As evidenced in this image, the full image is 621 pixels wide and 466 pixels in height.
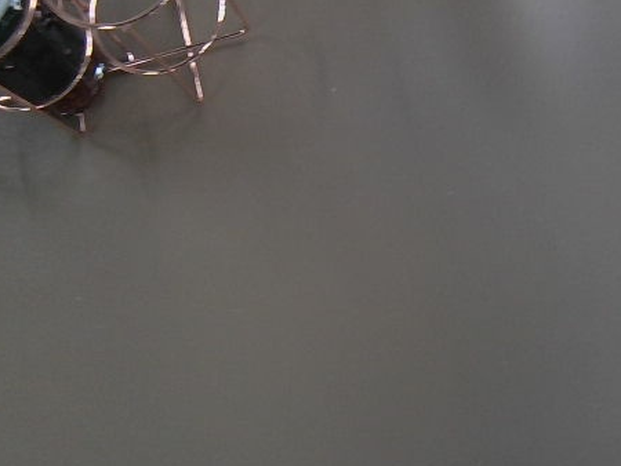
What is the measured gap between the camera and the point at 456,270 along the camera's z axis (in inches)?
15.09

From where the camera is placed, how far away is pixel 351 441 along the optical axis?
372mm

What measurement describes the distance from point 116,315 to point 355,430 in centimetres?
15.9

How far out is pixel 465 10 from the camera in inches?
16.18

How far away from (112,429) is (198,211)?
13.8 cm

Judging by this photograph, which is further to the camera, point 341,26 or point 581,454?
point 341,26

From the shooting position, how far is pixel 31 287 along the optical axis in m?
0.403

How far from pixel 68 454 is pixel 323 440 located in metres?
0.150

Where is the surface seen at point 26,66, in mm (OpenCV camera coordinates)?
(-155, -91, 367)

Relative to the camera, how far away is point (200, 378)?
38.5 cm

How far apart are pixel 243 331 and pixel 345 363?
0.210 feet

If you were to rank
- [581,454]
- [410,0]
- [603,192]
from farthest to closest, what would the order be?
[410,0]
[603,192]
[581,454]

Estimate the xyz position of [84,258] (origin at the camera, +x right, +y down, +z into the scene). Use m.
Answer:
(-0.137, 0.016, 0.404)

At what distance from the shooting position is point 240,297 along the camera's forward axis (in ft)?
1.284

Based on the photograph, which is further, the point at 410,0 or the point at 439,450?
the point at 410,0

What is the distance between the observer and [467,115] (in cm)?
39.9

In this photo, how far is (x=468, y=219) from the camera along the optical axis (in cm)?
38.8

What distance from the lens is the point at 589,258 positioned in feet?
1.239

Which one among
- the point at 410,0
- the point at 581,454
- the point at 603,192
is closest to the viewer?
the point at 581,454

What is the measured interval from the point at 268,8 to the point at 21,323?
9.80 inches

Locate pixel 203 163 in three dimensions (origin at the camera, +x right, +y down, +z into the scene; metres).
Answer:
(-0.066, -0.043, 0.408)

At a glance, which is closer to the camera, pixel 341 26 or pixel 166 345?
pixel 166 345

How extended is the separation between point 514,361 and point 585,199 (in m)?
0.110
